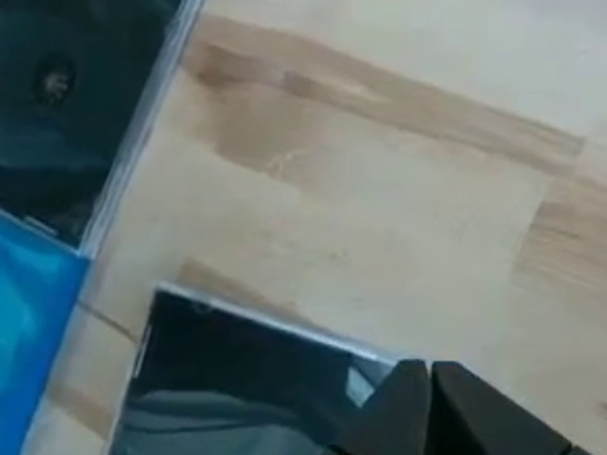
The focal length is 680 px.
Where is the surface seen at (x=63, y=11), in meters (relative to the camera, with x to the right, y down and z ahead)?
(-0.115, -0.104, 0.351)

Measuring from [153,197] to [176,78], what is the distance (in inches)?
2.13

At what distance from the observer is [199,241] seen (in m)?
0.29

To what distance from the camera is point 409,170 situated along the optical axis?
256 mm

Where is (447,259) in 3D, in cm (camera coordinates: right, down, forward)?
(5.3, 1.2, 24.2)

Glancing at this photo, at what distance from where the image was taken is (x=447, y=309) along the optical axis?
0.24m

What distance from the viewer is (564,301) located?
0.22 m

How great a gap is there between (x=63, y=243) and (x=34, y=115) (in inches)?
2.71

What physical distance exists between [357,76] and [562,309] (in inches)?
4.78

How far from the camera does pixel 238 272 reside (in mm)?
281

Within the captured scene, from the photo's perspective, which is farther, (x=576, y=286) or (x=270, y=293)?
(x=270, y=293)

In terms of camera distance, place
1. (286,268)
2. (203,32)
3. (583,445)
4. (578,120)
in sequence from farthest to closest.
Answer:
(203,32)
(286,268)
(578,120)
(583,445)

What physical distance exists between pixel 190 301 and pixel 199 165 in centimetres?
5.8

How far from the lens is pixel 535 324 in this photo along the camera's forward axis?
8.80 inches

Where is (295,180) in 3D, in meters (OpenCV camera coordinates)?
(-0.002, -0.018, 0.278)

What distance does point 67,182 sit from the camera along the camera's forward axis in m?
0.33

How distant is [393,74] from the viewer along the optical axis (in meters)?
0.27

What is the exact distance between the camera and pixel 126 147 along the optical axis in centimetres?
31.7

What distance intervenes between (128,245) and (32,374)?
0.07 metres

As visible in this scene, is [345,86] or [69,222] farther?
[69,222]

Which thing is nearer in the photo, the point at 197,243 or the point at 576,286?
the point at 576,286

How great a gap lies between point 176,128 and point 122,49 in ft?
0.17

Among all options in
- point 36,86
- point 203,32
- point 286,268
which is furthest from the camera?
point 36,86
